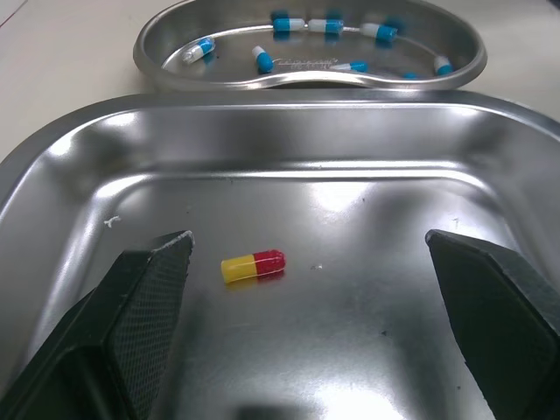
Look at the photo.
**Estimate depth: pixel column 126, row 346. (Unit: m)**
0.061

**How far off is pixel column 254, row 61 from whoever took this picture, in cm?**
20.2

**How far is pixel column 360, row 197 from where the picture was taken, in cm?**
13.7

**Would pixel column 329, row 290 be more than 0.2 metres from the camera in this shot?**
no

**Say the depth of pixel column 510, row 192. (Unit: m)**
0.130

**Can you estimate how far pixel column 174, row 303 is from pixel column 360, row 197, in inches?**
3.2

